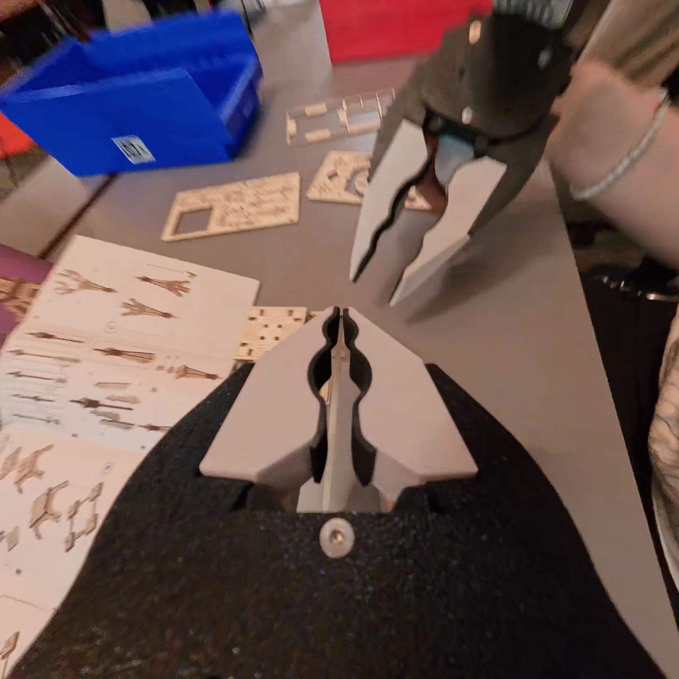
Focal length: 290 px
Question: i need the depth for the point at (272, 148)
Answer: 41.5 cm

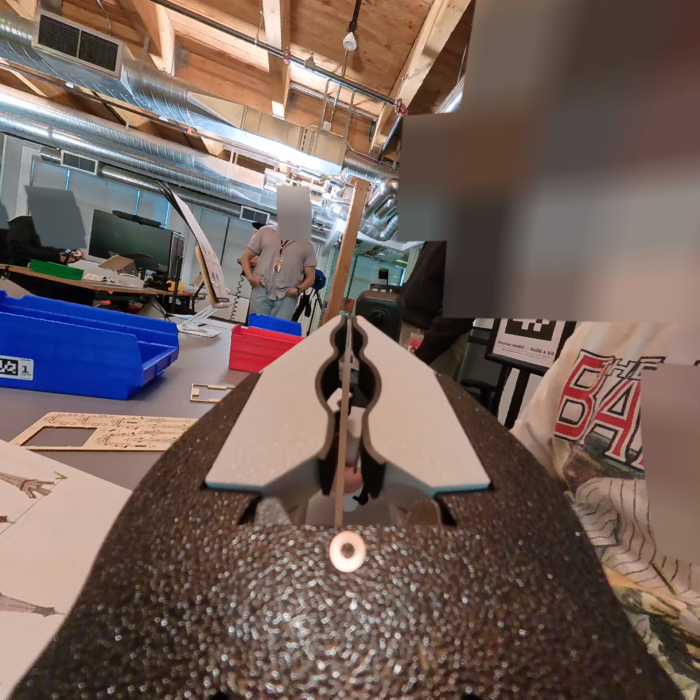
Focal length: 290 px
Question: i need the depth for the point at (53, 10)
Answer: 305.7 cm

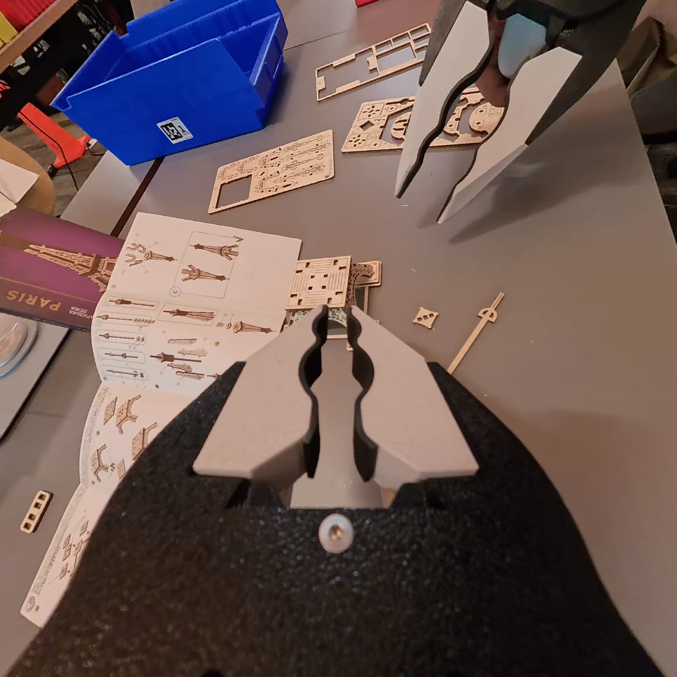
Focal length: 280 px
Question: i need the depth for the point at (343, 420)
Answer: 20.6 cm

